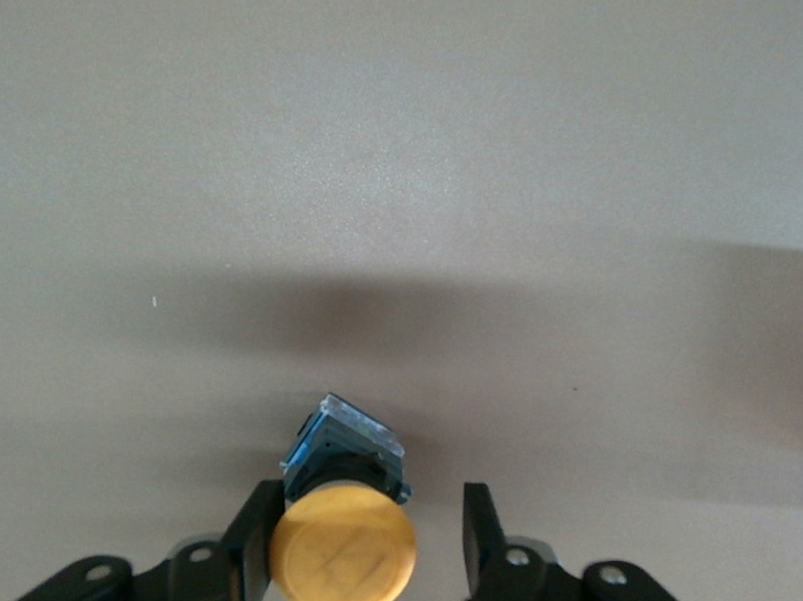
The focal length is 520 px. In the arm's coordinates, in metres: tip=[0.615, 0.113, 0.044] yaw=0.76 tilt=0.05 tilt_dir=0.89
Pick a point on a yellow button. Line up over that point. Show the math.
Yellow button: at (344, 550)
Where the gripper would land: (376, 510)
Offset right in the picture ≈ -0.007 m
Offset up in the picture ≈ 0.010 m, ignoring height (the point only appears below the landing spot because of the viewpoint)
Picture right, in the arm's axes = (cos(yaw), sin(yaw)) = (cos(0.76), sin(0.76)) = (0.725, 0.689)
Picture up, in the arm's axes = (-sin(yaw), cos(yaw)) = (-0.689, 0.725)
Move = offset right × picture right + offset up × picture up = -0.007 × (0.725, 0.689) + 0.010 × (-0.689, 0.725) = (-0.012, 0.002) m
Goal = tip + move = (0.615, 0.113) + (-0.012, 0.002) = (0.603, 0.115) m
Length of the move = √((-0.012)² + 0.002²) = 0.012 m
Lined up before the move (within 0.02 m)? 0.012 < 0.02, so yes
